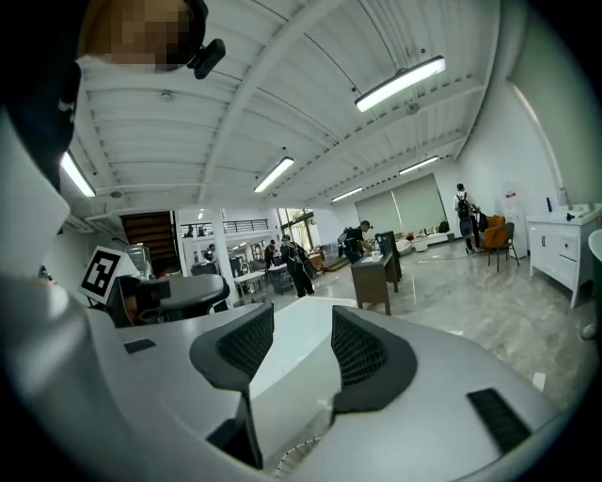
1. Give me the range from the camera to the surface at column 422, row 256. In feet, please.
11.4 feet
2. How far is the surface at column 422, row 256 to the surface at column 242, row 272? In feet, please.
17.1 feet
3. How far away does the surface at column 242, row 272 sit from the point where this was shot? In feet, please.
11.6 feet
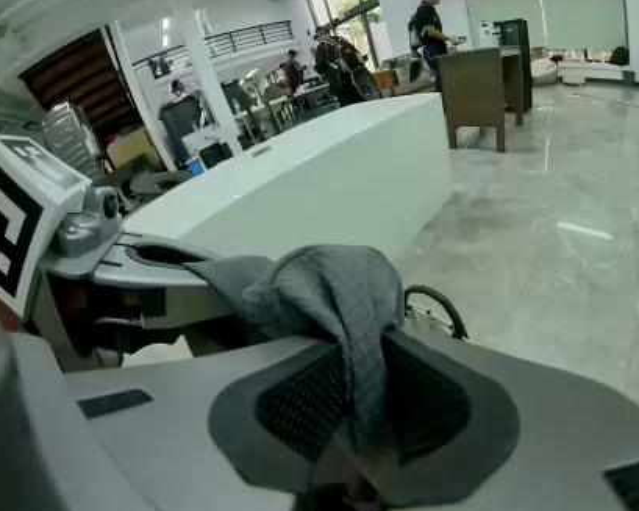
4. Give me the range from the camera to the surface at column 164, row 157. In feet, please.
9.6 feet
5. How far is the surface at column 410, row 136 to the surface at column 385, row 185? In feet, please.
0.8 feet
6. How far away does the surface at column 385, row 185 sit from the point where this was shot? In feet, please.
2.7 feet
